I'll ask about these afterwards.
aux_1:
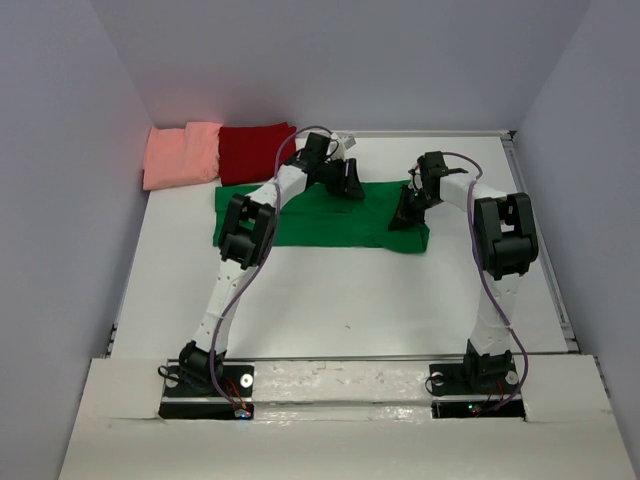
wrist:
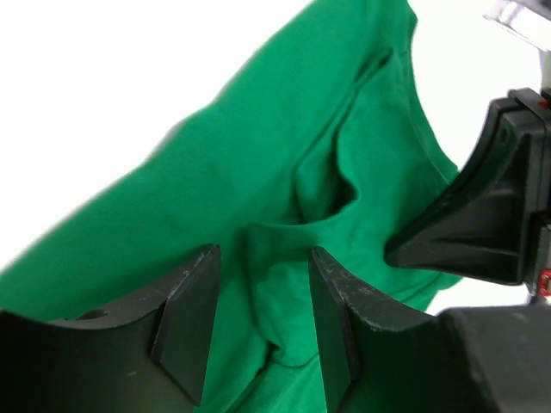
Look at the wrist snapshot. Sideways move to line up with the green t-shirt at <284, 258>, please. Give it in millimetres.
9 right
